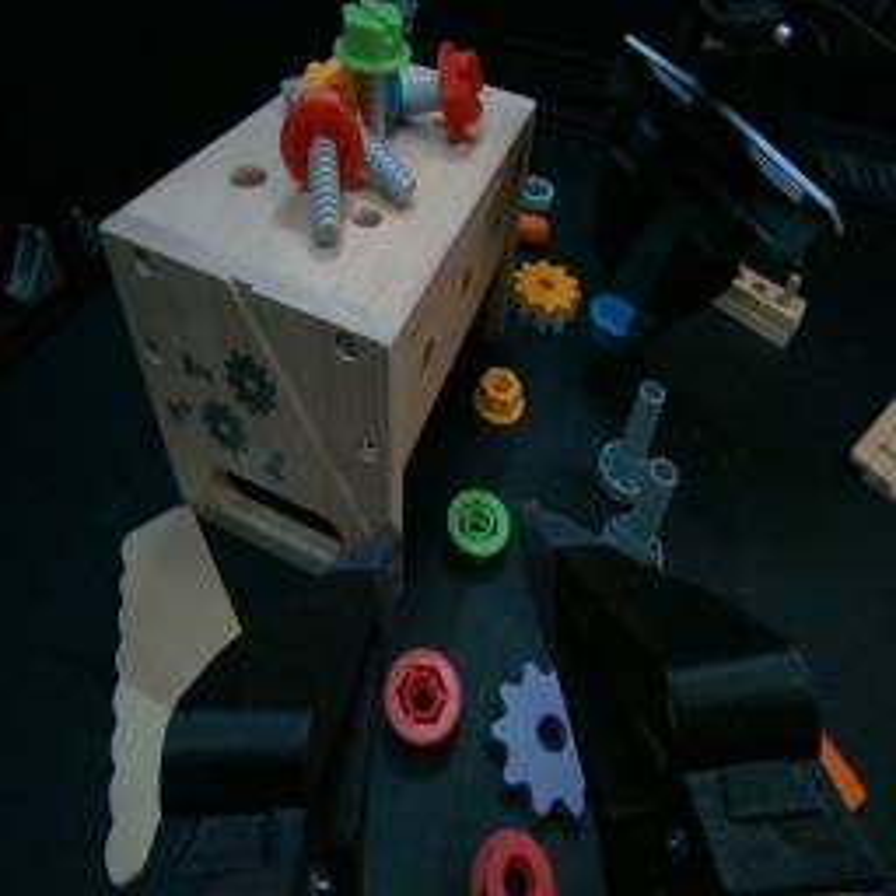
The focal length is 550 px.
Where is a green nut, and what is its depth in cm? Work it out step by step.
Pixel: (474, 526)
Edges: (446, 523), (509, 523)
Span in pixels = 509 - 446 = 63 px
Actual span ≈ 3.2 cm
Depth = focal length · actual span / span in pixels = 550 · 3.2 / 63 = 27.9 cm
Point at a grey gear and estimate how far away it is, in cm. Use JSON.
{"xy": [530, 736], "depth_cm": 21.9}
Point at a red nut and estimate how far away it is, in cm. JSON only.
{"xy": [421, 691], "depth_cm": 23.1}
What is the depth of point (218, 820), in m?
0.06
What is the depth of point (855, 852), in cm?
5.6
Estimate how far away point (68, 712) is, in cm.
21.8
